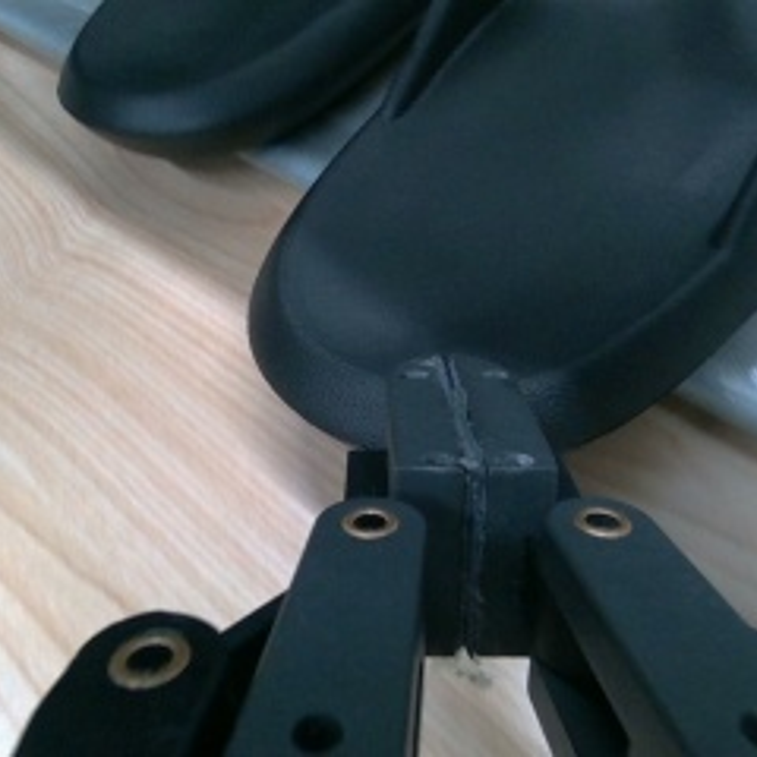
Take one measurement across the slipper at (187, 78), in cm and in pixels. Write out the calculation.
Physical span ≈ 8.7 cm
Edge pixels: (61, 78), (364, 78)
Span in the image = 364 - 61 = 303 px
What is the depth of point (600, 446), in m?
0.145
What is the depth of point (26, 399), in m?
0.179
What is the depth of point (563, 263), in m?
0.115
